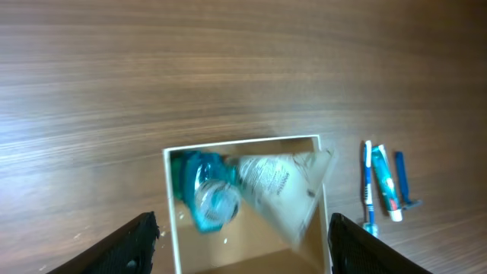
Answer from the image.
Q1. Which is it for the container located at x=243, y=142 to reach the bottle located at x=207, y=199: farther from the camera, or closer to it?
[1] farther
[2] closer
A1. 2

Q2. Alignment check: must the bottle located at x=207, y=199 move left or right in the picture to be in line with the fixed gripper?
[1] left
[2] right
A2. 2

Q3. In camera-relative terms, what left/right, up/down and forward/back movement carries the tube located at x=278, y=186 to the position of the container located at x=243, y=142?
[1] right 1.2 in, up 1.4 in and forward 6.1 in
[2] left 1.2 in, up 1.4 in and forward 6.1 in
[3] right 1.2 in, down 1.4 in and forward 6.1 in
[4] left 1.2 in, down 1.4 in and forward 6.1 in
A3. 2

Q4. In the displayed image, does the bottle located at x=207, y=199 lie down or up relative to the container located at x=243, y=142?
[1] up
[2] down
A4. 2

